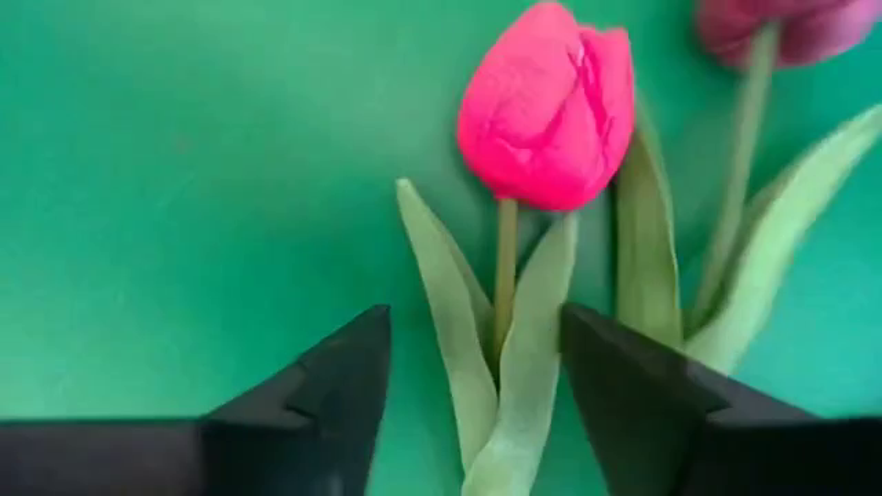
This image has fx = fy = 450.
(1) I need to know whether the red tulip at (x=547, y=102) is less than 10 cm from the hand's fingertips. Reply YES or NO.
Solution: YES.
